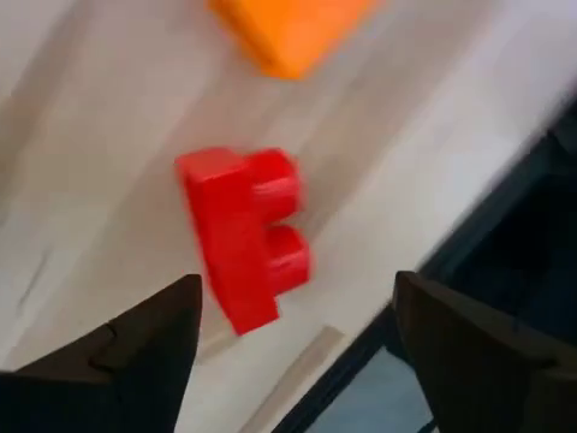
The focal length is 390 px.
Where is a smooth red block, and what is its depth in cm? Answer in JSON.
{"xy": [243, 188], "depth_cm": 12.2}
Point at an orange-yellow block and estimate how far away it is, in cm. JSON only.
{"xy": [289, 30], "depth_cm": 10.6}
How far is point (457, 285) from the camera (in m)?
0.213
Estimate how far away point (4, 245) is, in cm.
13.8
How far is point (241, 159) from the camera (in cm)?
12.6
